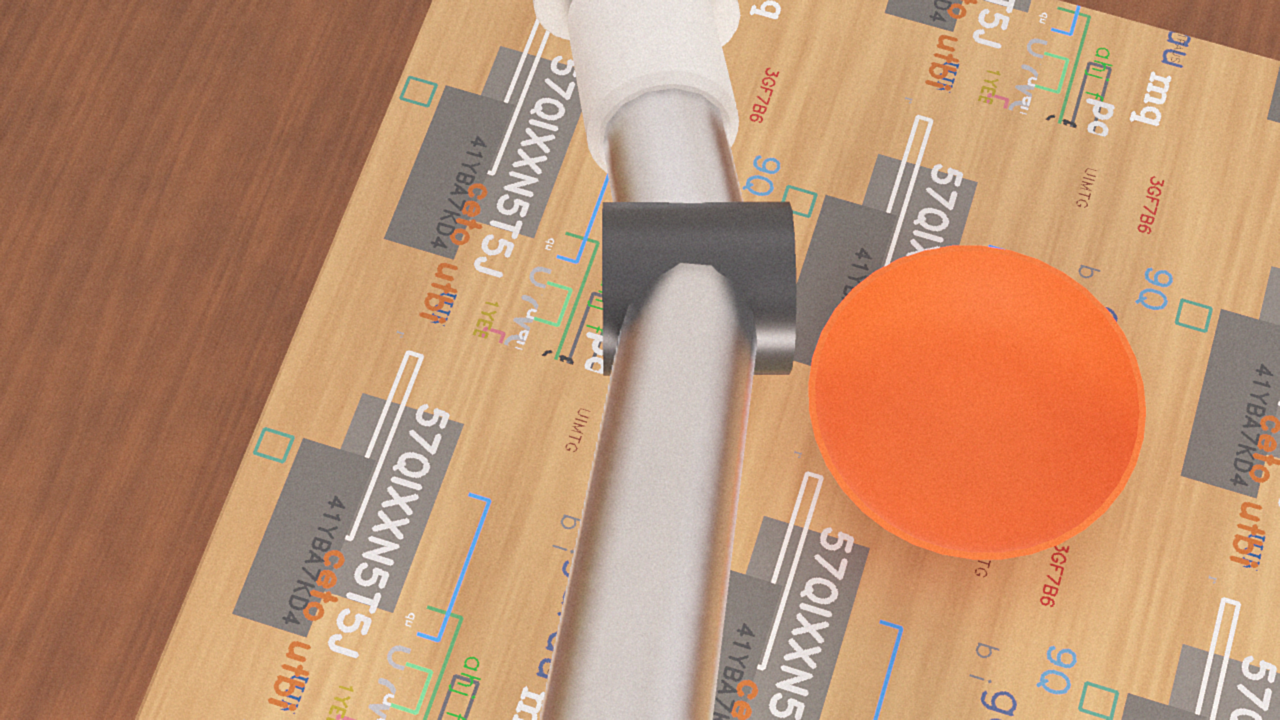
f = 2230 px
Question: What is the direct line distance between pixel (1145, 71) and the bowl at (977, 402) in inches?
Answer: 7.8 inches

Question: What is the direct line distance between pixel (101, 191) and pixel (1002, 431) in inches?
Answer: 39.9 inches

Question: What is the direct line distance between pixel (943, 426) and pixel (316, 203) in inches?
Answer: 35.6 inches

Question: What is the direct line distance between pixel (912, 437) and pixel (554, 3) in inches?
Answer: 13.2 inches

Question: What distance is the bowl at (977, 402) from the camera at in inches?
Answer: 40.3 inches

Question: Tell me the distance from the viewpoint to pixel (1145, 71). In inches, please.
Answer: 43.1 inches

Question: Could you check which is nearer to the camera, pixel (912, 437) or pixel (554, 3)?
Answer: pixel (554, 3)

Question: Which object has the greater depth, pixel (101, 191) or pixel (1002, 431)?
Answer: pixel (101, 191)

